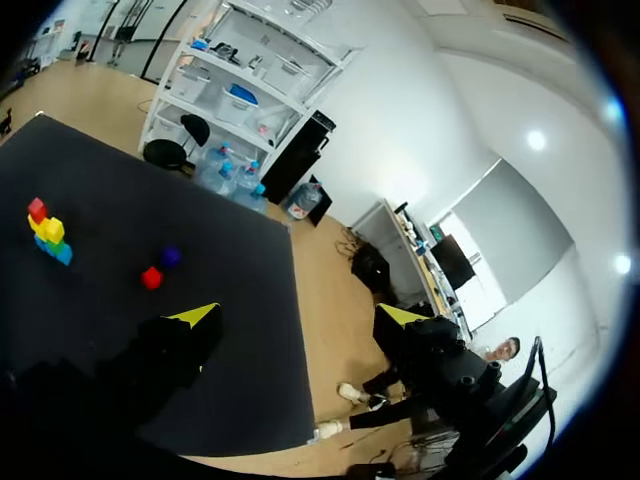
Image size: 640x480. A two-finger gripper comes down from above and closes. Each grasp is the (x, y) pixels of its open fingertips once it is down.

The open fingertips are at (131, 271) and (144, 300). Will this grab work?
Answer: No

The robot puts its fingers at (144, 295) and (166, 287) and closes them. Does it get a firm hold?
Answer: No

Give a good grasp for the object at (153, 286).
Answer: [[144, 271], [160, 291]]

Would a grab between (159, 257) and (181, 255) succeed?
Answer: Yes

